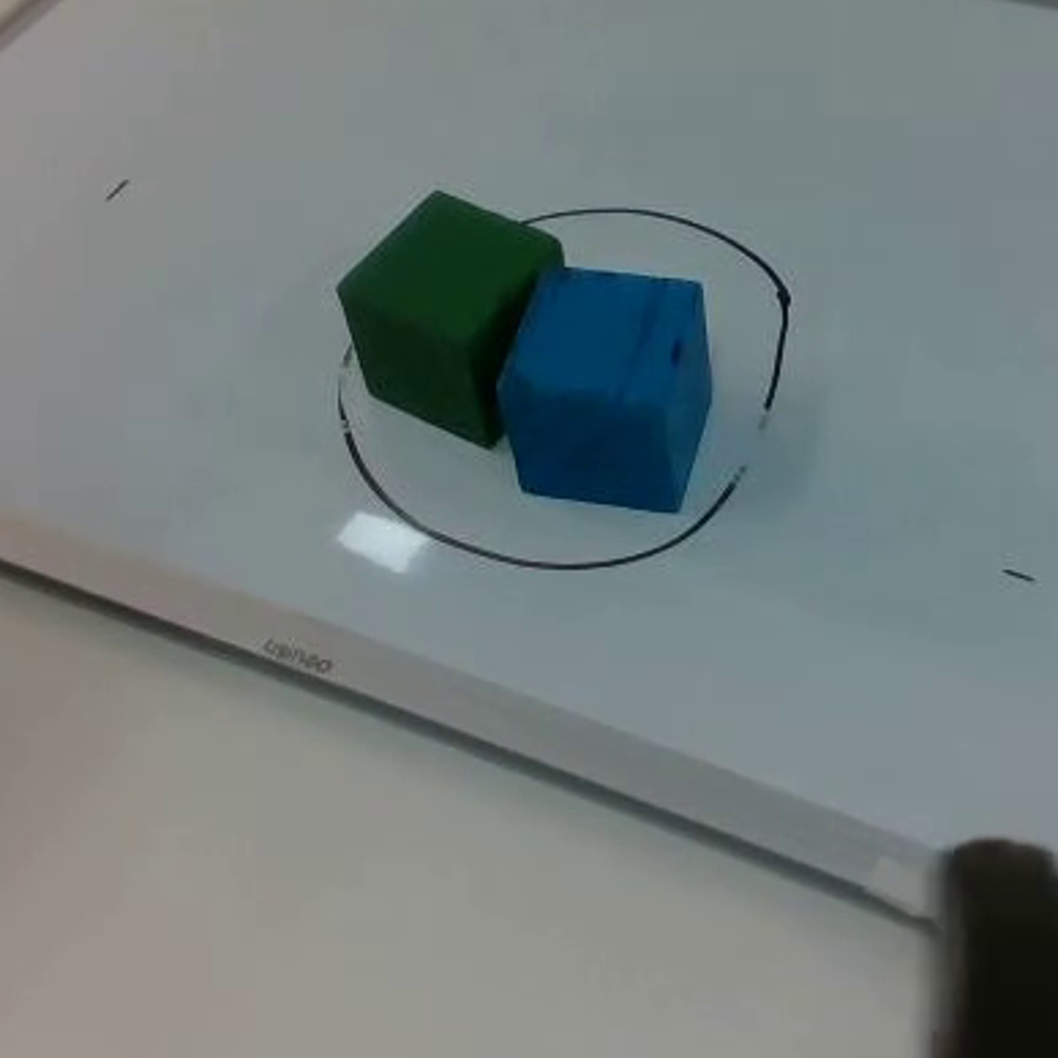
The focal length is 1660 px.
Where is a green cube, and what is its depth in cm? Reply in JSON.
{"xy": [443, 314], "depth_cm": 48.1}
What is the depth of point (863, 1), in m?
0.657
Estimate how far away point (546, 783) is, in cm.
44.0
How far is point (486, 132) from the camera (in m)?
0.619
